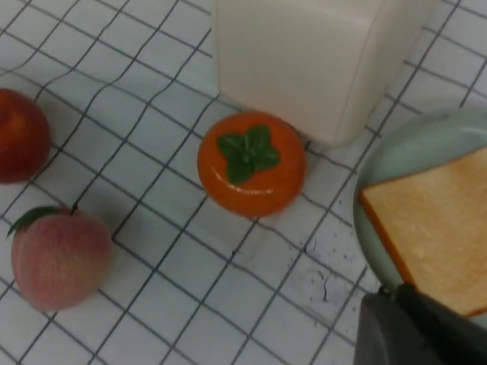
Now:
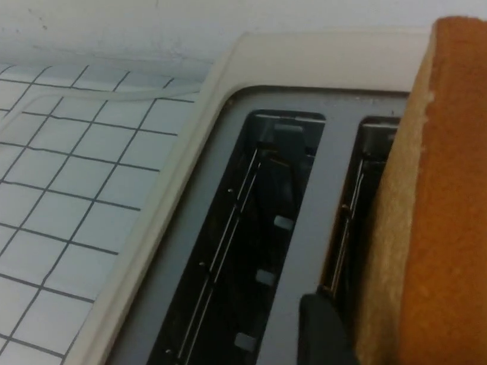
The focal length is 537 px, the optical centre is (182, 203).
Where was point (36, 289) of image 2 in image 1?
out of view
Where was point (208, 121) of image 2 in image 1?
out of view
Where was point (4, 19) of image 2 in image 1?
out of view
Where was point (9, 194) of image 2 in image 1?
out of view
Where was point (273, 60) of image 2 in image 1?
out of view
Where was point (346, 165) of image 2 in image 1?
out of view
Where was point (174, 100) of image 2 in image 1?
out of view
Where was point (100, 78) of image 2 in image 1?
out of view
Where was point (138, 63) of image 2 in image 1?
out of view
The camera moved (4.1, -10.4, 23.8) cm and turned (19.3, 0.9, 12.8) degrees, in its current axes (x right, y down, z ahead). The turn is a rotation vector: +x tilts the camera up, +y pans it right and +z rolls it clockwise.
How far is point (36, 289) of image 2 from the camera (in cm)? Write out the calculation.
Match in image 1: out of view, so can't triangulate
Depth by eye ≈ 39.4 cm
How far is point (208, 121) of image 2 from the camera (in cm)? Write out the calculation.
Match in image 1: out of view, so can't triangulate
Depth by eye ≈ 22.2 cm
